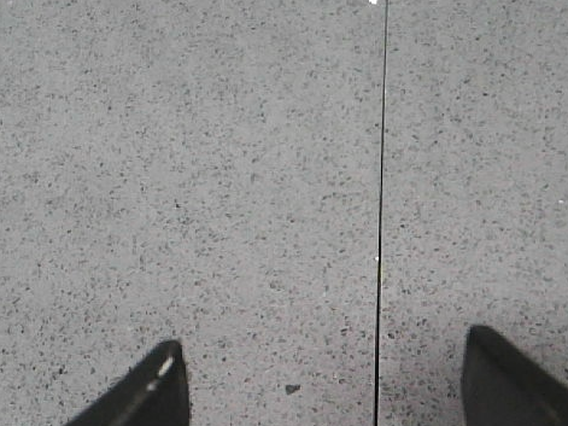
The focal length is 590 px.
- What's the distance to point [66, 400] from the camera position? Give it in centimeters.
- 31.1cm
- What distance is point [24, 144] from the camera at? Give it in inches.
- 15.4in
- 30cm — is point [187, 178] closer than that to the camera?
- No
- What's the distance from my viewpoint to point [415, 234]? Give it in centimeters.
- 31.4cm
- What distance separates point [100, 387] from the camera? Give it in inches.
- 12.2in
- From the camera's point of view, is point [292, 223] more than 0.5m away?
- No
